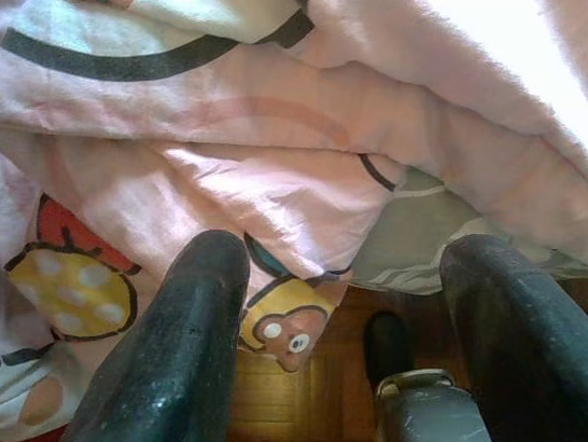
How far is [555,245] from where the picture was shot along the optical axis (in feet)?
0.823

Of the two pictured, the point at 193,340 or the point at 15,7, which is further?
the point at 15,7

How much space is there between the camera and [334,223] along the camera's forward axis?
9.25 inches

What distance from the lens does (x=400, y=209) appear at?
0.262 m

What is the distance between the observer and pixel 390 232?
0.272 meters

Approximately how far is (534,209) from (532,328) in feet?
0.676

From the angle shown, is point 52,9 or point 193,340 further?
point 52,9

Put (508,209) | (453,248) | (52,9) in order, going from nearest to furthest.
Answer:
1. (453,248)
2. (52,9)
3. (508,209)

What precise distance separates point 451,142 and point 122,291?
0.210m

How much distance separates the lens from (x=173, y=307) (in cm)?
6.6

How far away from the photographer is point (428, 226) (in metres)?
0.270

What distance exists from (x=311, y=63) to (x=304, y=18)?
0.021m

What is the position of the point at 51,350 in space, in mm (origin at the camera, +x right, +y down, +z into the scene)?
(-184, 99, 329)

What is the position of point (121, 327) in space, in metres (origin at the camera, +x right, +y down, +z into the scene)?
(-0.115, 0.071, 0.288)

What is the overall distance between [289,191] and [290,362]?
0.339ft

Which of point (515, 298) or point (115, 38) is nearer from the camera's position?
point (515, 298)

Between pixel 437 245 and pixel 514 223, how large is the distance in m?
0.049

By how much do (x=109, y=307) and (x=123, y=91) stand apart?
5.67 inches

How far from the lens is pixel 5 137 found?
20.1 centimetres

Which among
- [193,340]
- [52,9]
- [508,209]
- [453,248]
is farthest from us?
[508,209]

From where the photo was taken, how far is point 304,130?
223mm

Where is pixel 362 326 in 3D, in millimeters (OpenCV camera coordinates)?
(117, 180, 726)

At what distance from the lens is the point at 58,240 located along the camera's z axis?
0.244m
